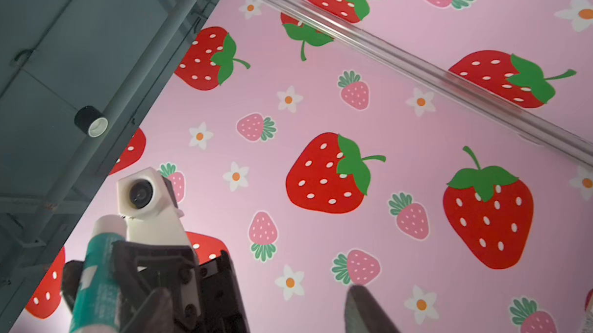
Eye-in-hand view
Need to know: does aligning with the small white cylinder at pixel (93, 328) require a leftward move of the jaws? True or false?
True
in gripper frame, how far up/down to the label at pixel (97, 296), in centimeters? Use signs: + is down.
3.6
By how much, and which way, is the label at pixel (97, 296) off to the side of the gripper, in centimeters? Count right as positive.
-6.8
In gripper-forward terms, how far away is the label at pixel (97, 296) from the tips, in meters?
0.030
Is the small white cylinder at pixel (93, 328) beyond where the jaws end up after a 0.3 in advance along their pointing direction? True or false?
True
